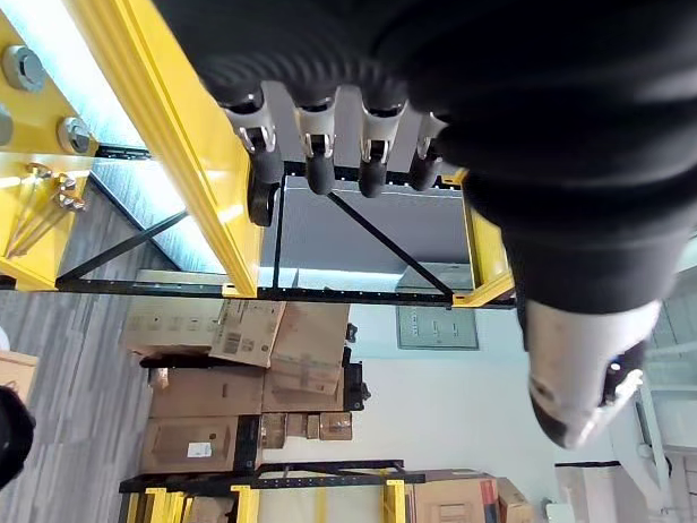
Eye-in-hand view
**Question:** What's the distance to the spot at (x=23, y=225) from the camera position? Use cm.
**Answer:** about 80 cm

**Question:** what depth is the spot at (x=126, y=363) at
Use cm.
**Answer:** about 156 cm

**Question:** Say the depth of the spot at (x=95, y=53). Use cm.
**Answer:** about 33 cm

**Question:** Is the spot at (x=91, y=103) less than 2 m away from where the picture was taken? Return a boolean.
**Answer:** true

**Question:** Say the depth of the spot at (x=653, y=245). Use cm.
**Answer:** about 9 cm

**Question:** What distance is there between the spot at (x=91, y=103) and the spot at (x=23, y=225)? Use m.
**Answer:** about 0.56 m

